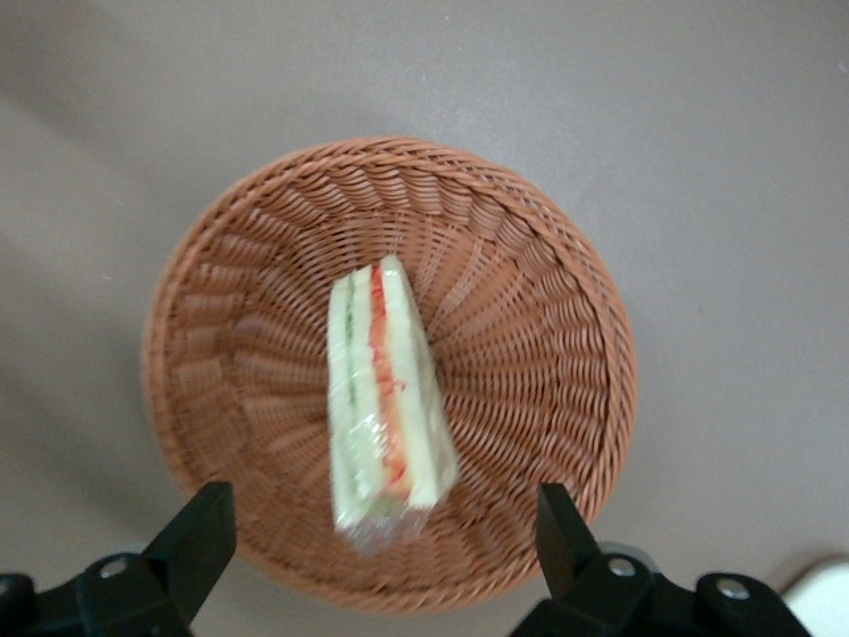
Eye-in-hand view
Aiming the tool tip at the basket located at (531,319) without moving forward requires 7.9 centimetres to the right and 2.8 centimetres up.
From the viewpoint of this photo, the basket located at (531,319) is 32.8 centimetres away.
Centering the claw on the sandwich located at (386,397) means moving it 0.8 centimetres to the left and 0.0 centimetres up.
